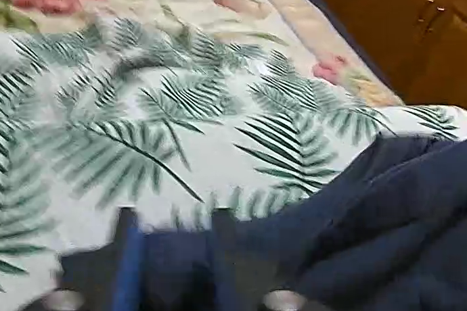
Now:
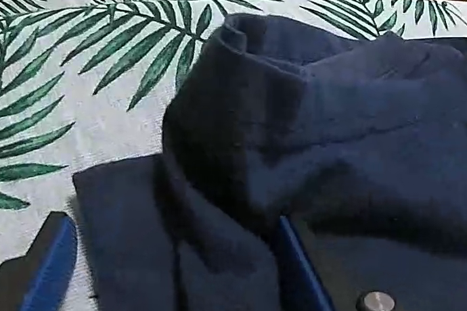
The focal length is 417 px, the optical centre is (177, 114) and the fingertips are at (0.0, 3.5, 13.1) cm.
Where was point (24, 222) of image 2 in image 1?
[24, 285]
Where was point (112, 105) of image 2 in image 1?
[87, 207]
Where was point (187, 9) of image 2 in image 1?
[146, 132]
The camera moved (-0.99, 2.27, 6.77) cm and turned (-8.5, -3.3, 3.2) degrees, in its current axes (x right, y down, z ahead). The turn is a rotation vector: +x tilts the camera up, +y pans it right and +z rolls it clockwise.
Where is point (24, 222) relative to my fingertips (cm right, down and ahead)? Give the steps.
Same point in image 1: (24, 285)
Lens distortion: too large to triangulate
Depth ≈ 12.3 cm
Right of the camera ≈ -4.9 cm
Down from the camera ≈ 3.4 cm
Offset = (right, down, depth) − fingertips = (-4.9, 3.4, 12.3) − (0.0, 3.5, 13.1) = (-4.9, -0.1, -0.8) cm
Between the fingers? maybe
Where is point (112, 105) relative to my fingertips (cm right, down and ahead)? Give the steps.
Same point in image 1: (87, 207)
Lens distortion: too large to triangulate
Depth ≈ 15.5 cm
Right of the camera = (x − centre x) × depth ÷ focal length = (112 − 177) × 15.5 ÷ 417 = -2.4 cm
Down from the camera = (y − centre y) × depth ÷ focal length = (105 − 114) × 15.5 ÷ 417 = -0.3 cm
Offset = (right, down, depth) − fingertips = (-2.4, -0.3, 15.5) − (0.0, 3.5, 13.1) = (-2.4, -3.8, 2.4) cm
Between the fingers? no
